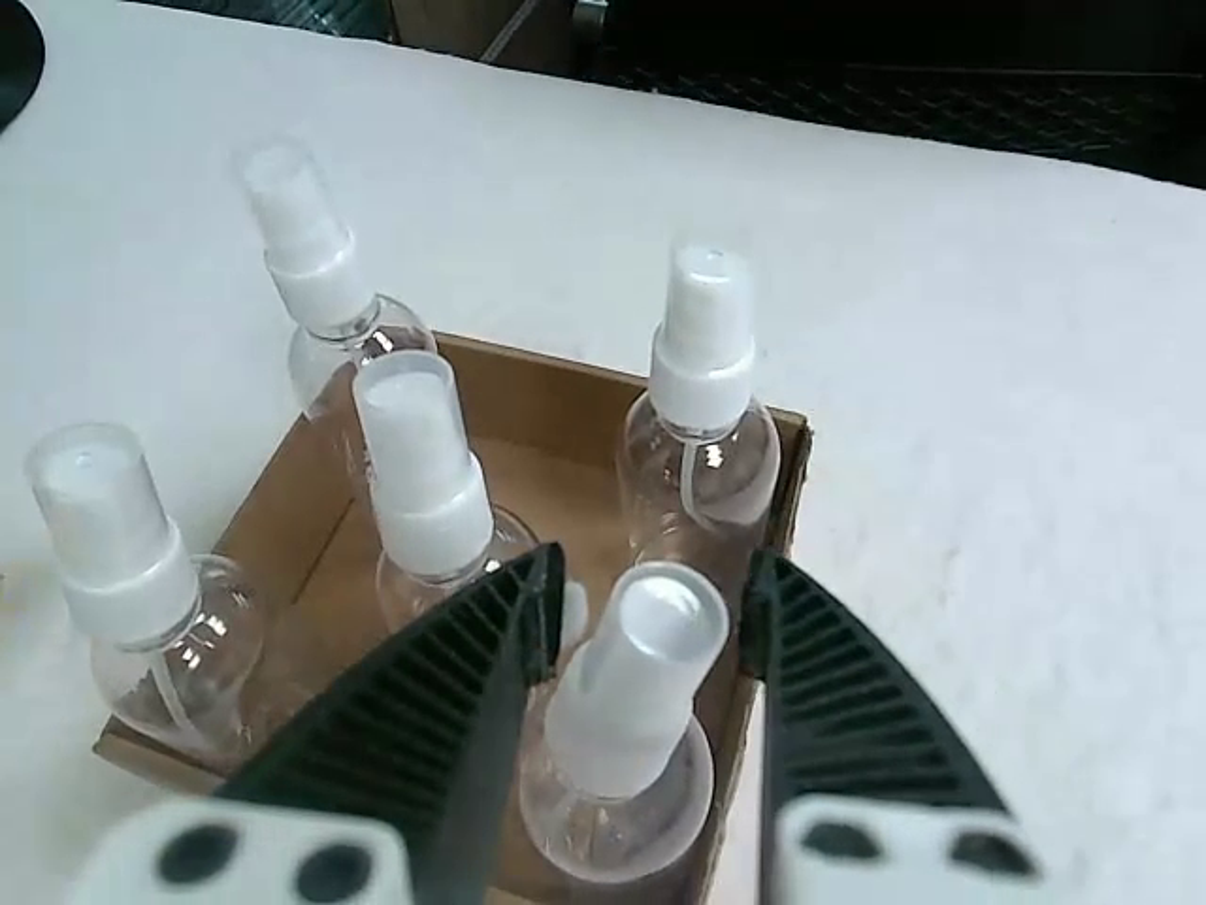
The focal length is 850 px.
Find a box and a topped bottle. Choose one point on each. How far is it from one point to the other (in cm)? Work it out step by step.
Box: at (541, 415), depth ≈ 30.9 cm
Topped bottle: at (698, 457), depth ≈ 21.3 cm
Gap across the image ≈ 5.0 cm
Depth gap = 30.9 - 21.3 = 9.6 cm
Distance = sqrt(gap across the image^2 + depth gap^2) = sqrt(5.0^2 + 9.6^2) = 10.8 cm
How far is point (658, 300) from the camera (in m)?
0.360
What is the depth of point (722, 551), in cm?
24.4
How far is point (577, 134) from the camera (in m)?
0.419
